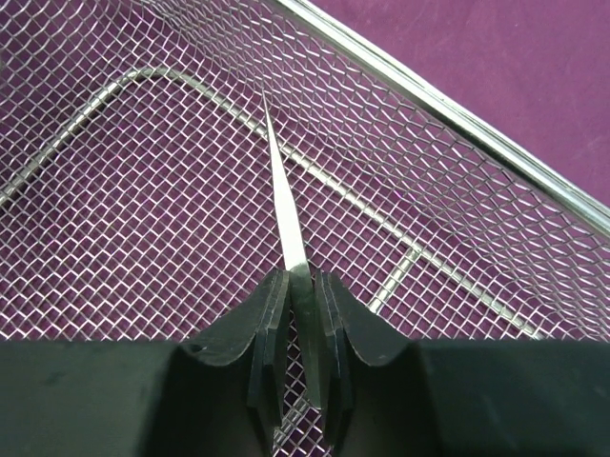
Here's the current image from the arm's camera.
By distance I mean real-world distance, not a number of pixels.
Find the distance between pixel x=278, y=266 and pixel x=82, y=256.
8.4 centimeters.
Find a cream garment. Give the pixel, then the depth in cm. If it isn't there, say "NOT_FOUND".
NOT_FOUND
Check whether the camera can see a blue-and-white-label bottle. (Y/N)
N.
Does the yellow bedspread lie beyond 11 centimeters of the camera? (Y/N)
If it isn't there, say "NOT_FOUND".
NOT_FOUND
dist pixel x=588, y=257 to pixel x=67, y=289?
18.8 centimeters.
